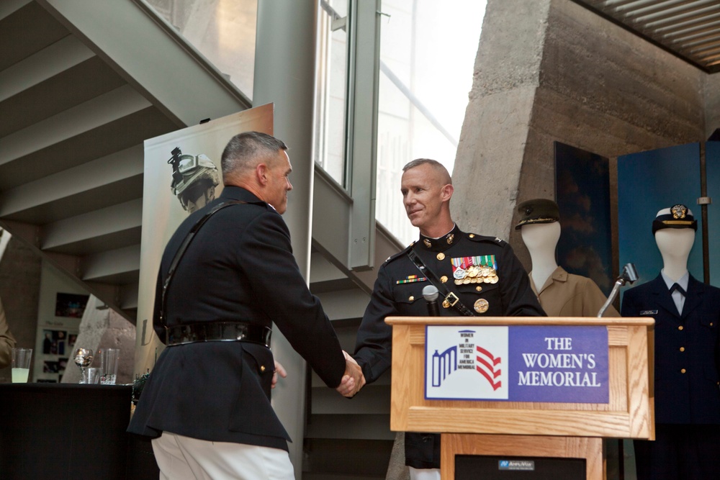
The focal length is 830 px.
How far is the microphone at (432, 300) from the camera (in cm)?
231.2
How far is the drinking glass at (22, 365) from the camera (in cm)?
394.1
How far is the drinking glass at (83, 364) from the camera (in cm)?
408.6
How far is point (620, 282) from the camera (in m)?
2.131
